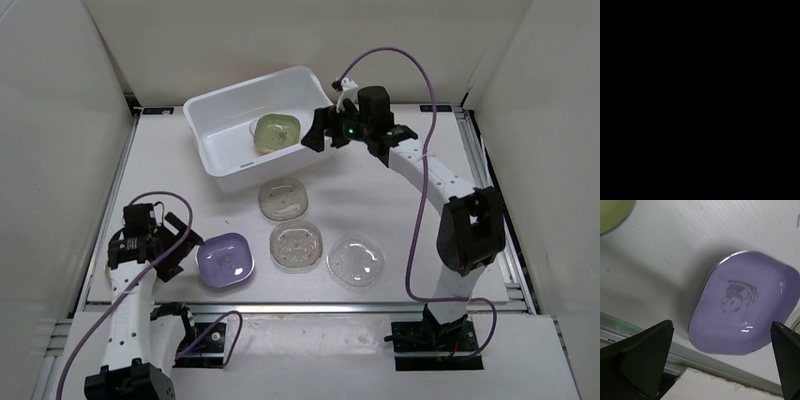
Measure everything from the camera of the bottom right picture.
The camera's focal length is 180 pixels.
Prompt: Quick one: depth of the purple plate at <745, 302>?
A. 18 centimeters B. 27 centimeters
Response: B

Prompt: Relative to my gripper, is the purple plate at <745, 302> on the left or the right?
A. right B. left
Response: A

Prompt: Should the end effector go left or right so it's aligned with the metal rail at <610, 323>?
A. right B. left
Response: B

